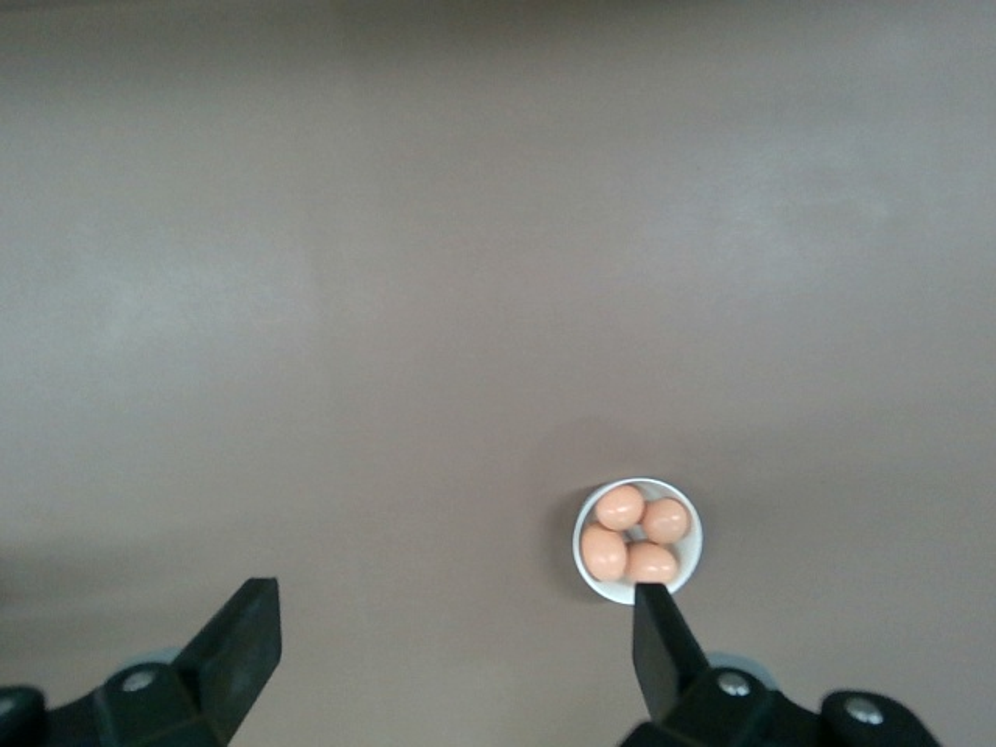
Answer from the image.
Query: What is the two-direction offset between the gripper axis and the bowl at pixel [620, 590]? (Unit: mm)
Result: The gripper should go 123 millimeters to the right and 181 millimeters down.
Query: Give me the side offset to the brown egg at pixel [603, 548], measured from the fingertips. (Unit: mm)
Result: It's 106 millimeters to the right.
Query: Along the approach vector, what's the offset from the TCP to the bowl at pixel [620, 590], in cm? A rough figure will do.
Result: 37 centimeters along the approach axis.
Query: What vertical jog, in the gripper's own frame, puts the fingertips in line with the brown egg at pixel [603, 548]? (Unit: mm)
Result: It's 140 millimeters down in the gripper's frame.
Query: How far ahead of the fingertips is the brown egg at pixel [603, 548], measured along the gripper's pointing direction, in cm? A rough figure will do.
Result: About 37 centimeters along the axis.
